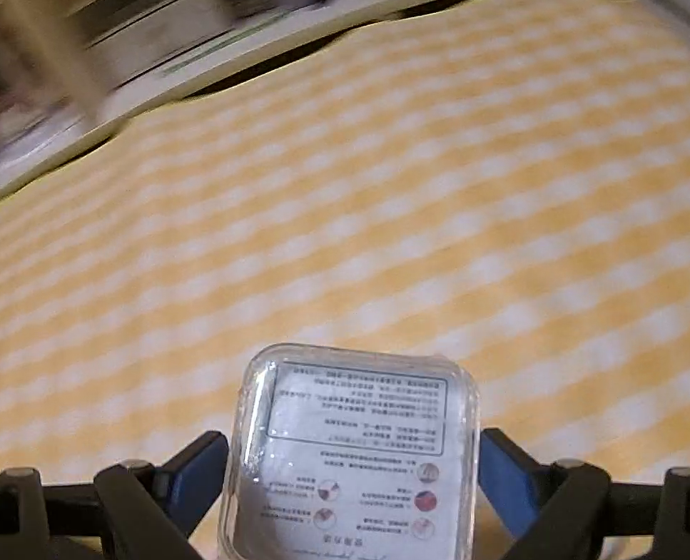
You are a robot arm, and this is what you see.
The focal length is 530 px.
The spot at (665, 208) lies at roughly 30.0 centimetres from the camera.
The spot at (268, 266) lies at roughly 37.5 centimetres from the camera.
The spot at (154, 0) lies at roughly 57.1 centimetres from the camera.
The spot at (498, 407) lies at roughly 26.5 centimetres from the camera.
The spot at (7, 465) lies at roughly 33.1 centimetres from the camera.
